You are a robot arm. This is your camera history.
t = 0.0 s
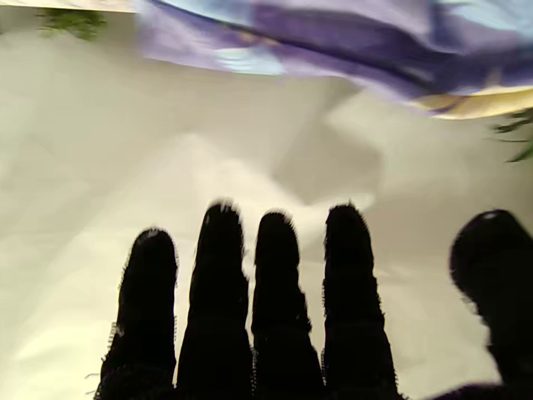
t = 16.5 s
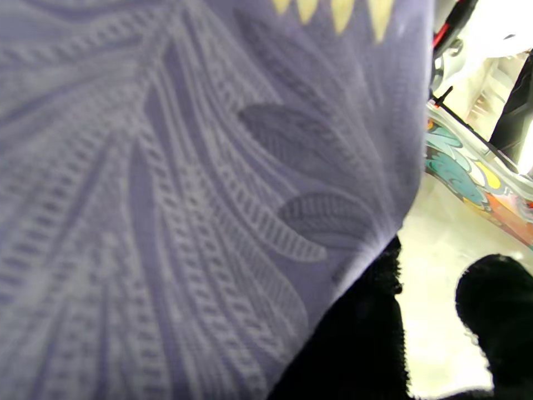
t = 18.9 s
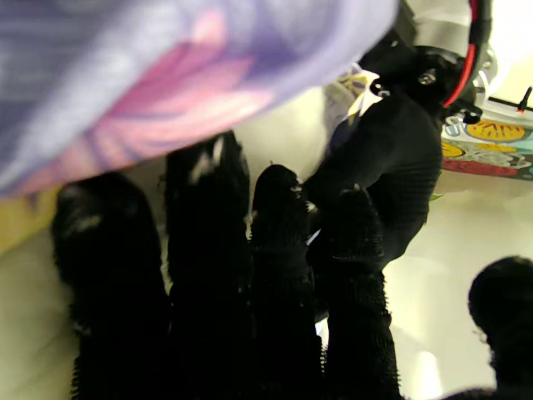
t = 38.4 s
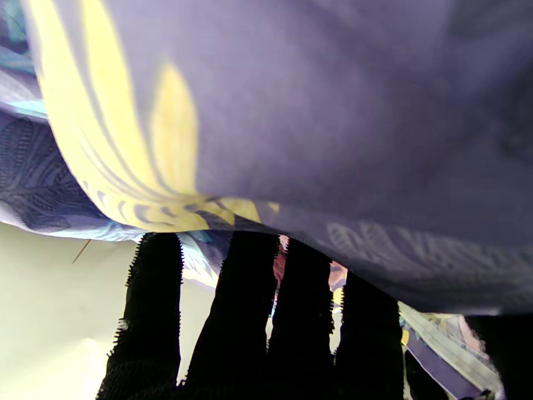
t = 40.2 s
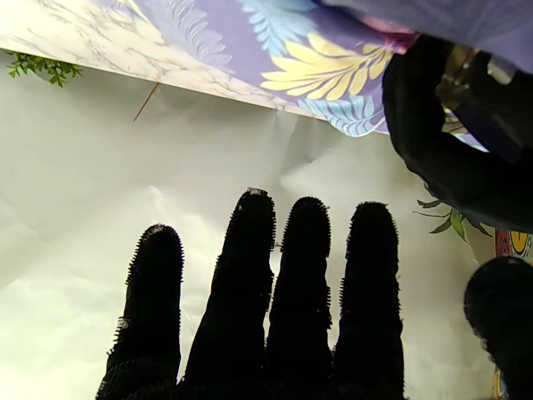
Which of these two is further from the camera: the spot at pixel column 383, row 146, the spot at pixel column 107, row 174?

the spot at pixel column 383, row 146

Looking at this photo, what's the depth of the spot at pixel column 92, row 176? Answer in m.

0.596 m

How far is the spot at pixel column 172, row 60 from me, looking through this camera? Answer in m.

0.427 m

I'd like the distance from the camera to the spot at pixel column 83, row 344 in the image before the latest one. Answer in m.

0.529 m

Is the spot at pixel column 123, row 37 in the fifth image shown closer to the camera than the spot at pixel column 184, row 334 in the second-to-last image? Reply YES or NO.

YES

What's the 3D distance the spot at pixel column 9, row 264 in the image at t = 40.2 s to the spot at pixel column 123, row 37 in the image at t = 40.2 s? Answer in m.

0.462 m

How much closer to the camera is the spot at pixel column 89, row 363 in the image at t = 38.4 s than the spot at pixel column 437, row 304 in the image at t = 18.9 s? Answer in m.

0.275 m

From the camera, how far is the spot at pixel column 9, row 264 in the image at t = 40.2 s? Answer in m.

0.557 m

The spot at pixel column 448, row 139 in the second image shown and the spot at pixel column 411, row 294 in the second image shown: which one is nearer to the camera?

the spot at pixel column 411, row 294 in the second image shown

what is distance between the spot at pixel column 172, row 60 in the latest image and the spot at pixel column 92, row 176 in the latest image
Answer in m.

0.305 m

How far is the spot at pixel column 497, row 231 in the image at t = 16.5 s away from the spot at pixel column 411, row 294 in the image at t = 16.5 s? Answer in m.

0.392 m

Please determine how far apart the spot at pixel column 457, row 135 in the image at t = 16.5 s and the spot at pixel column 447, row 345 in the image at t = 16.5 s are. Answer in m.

0.814 m

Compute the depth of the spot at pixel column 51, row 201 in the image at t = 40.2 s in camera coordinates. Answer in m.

0.576 m

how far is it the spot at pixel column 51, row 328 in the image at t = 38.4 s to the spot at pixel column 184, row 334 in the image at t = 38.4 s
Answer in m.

0.229 m

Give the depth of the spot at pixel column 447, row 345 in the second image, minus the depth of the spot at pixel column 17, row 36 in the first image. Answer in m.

0.201 m

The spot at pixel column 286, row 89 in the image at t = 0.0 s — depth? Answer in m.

0.688 m

